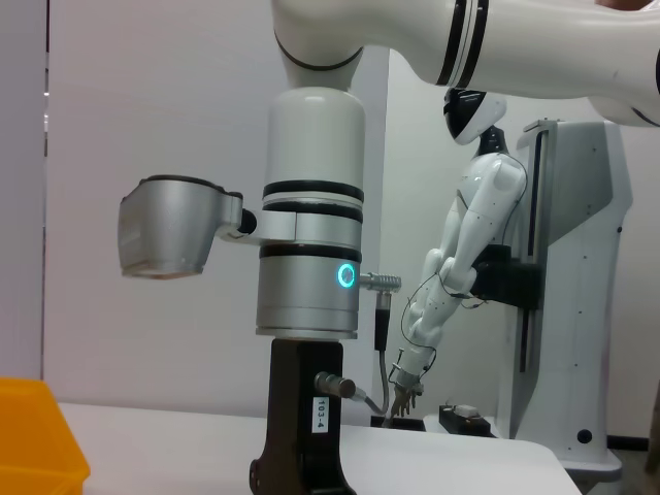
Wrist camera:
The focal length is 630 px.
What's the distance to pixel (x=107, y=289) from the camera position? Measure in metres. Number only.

0.765

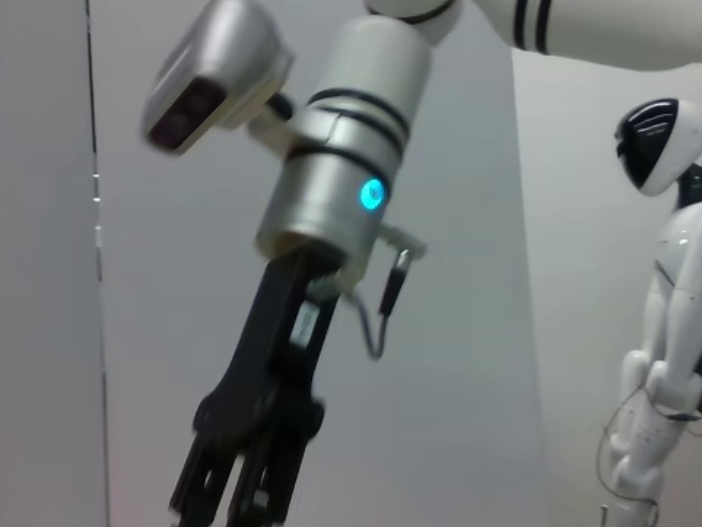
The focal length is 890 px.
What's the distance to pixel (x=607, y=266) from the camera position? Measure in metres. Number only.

2.453

